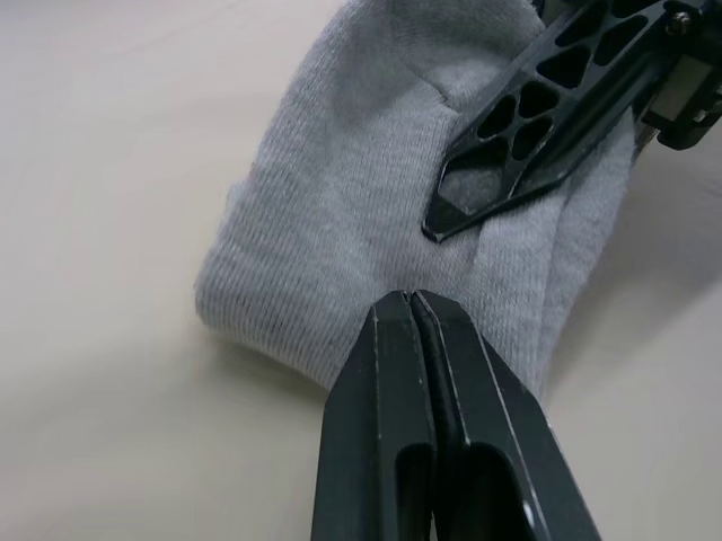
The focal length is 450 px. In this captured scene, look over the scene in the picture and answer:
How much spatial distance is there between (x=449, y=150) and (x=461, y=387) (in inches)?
2.73

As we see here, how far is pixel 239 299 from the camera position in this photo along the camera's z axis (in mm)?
90

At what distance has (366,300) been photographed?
10.0 cm

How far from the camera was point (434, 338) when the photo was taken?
7.2 cm

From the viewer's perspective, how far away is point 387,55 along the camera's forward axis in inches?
4.83

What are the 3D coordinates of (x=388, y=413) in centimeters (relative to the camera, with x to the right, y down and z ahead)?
(0.4, 1.9, 5.9)

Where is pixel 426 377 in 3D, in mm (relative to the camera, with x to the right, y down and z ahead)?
(10, 16, 65)

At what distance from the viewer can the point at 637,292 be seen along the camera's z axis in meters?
0.12

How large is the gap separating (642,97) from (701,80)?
0.73 inches

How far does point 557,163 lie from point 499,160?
0.01 meters

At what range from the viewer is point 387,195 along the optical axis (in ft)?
0.36

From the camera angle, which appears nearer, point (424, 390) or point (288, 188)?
point (424, 390)

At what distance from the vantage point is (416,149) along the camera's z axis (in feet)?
0.38

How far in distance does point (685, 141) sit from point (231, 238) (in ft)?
0.42

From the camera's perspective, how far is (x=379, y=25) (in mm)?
118

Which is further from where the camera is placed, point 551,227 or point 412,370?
point 551,227

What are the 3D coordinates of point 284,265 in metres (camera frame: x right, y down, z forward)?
(-0.016, -0.001, 0.093)

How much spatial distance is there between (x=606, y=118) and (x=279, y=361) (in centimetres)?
9.4

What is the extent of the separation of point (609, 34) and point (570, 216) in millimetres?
45

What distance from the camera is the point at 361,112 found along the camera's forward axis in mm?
118

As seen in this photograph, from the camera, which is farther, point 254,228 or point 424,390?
point 254,228
